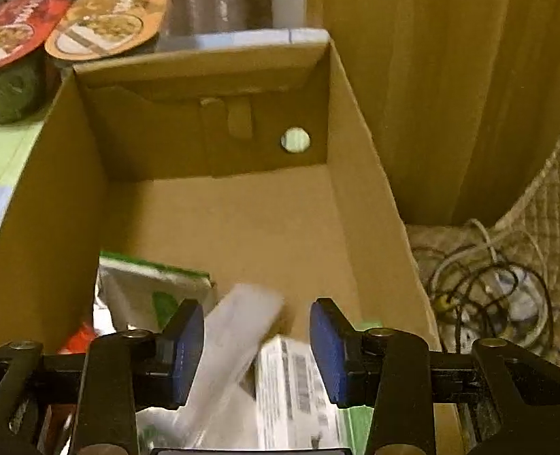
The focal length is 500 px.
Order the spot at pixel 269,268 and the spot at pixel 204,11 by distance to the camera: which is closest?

the spot at pixel 269,268

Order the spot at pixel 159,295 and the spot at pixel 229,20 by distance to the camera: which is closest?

the spot at pixel 159,295

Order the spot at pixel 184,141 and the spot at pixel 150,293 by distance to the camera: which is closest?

the spot at pixel 150,293

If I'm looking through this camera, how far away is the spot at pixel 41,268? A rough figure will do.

about 29 cm

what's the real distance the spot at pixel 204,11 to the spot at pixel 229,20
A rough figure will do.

about 8 cm

